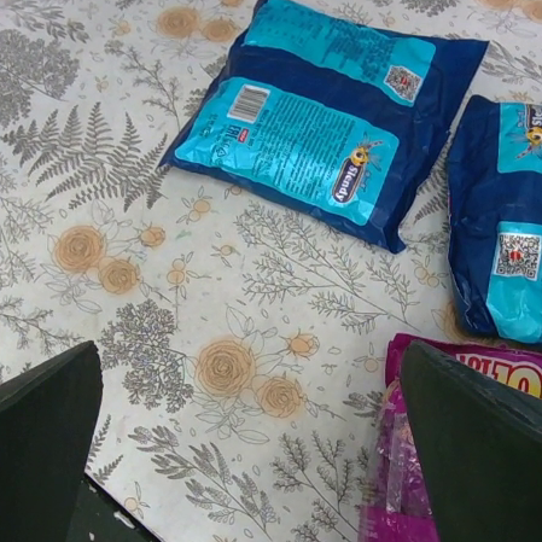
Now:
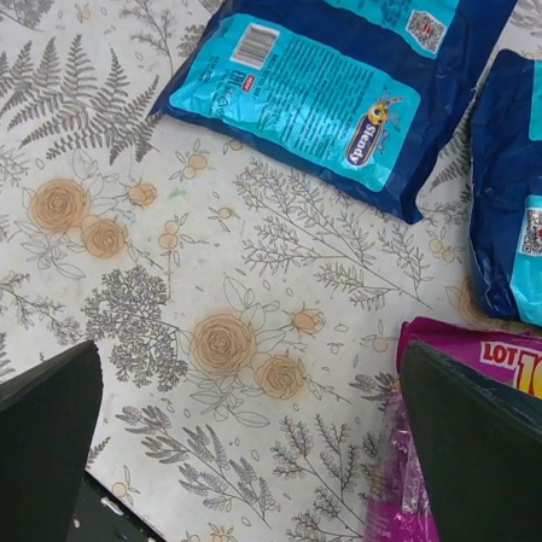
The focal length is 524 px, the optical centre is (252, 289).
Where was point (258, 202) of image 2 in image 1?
[256, 239]
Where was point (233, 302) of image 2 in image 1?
[234, 329]
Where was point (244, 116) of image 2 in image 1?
[240, 164]
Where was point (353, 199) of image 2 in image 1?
[342, 234]
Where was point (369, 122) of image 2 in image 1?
[352, 164]
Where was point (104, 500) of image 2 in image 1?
[117, 514]
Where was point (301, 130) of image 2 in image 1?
[291, 174]
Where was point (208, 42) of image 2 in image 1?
[208, 103]
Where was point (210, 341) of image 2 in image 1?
[214, 365]
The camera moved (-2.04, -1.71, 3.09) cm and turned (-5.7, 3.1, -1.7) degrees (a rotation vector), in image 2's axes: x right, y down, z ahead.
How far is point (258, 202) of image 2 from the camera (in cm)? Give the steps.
Match in image 1: (256, 239)
Lens distortion: small
Without the rotation = (256, 239) rotated by (5.7, -3.1, 1.7) degrees = (230, 185)
Shift in x = 230 − 258 = -28 px
Pixels from centre = 230 − 252 = -22 px
Depth = (focal length × move right − pixels from centre × move ahead) / shift = (524 × (-2.04) − (-22) × 3.09) / (-28) = (-1068.96 − (-67.98)) / (-28) = -1000.98 / (-28) = 35.7 cm
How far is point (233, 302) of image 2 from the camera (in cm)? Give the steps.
Match in image 1: (234, 329)
Lens distortion: small
Without the rotation = (234, 329) rotated by (5.7, -3.1, 1.7) degrees = (205, 276)
Shift in x = 205 − 233 = -28 px
Pixels from centre = 205 − 252 = -47 px
Depth = (focal length × move right − pixels from centre × move ahead) / shift = (524 × (-2.04) − (-47) × 3.09) / (-28) = (-1068.96 − (-145.23)) / (-28) = -923.73 / (-28) = 33.0 cm
